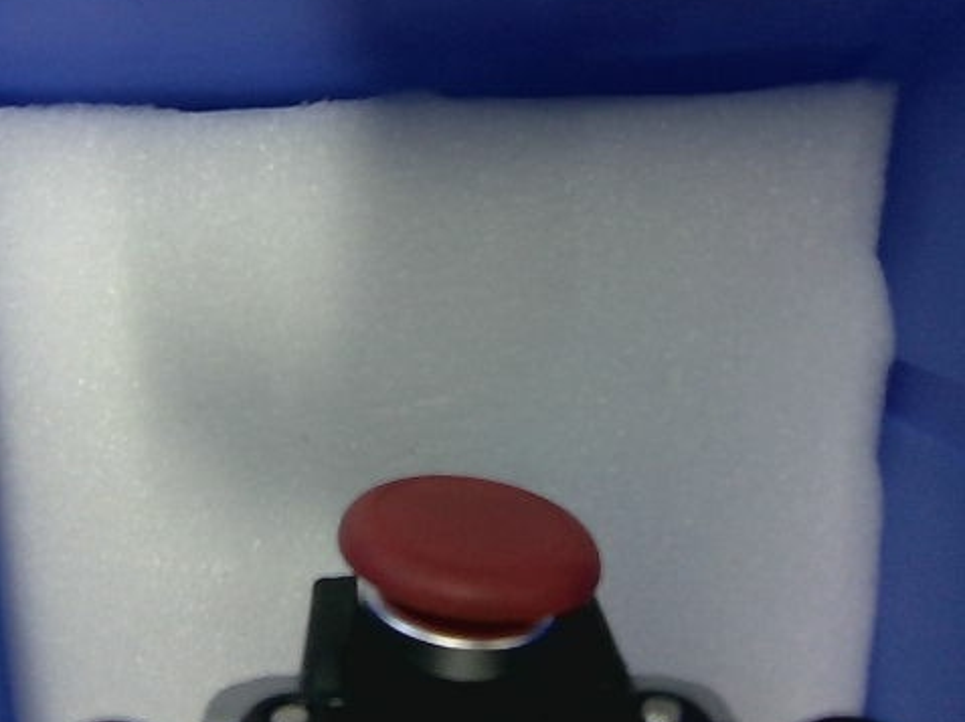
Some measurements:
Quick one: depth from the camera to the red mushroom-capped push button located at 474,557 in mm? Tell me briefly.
Roughly 119 mm.
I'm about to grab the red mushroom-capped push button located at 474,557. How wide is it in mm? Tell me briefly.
Somewhere near 34 mm.
